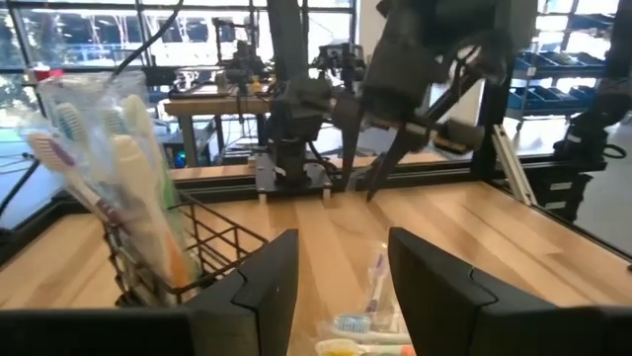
How far should I advance the hand so its fingertips are level with the brush at pixel column 352, row 325 in m? Just the number. Answer: 0.108
The brush at pixel column 352, row 325 sits on which side of the fingers, left or right? Answer: right
What vertical jog, in the gripper's frame, puts the fingertips in line with the brush at pixel column 352, row 325 in m? Answer: down 0.145
